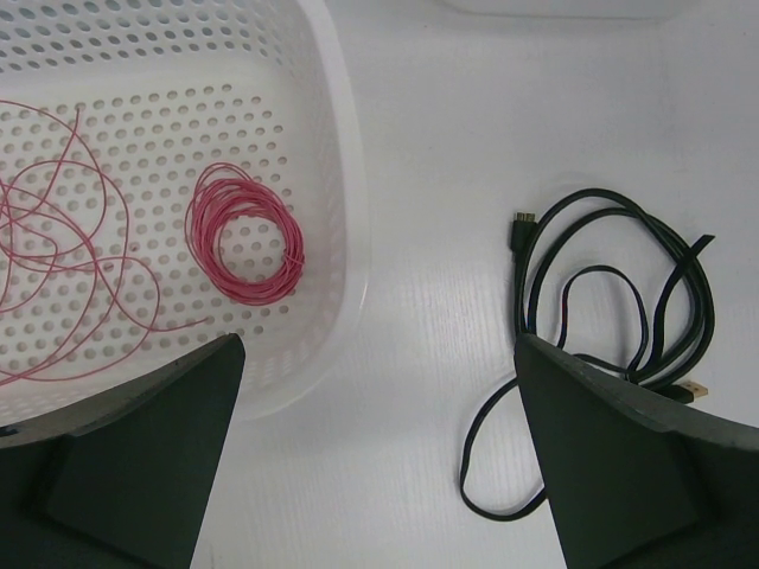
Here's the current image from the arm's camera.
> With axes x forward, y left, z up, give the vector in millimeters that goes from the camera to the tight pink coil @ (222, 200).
(295, 102, 58)
